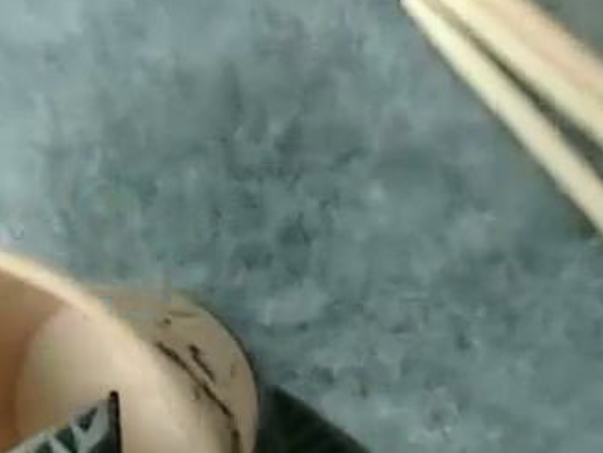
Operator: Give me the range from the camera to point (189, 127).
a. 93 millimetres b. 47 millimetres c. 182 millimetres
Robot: c.
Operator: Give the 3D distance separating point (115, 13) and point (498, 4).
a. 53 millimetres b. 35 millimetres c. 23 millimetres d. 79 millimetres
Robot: d.
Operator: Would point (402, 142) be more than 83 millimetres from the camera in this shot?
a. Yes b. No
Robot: a.
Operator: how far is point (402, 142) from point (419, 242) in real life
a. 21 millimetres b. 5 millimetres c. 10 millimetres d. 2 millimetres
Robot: a.
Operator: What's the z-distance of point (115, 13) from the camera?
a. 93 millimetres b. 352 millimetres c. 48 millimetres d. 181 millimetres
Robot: d.
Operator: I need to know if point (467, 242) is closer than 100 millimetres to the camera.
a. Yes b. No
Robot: b.
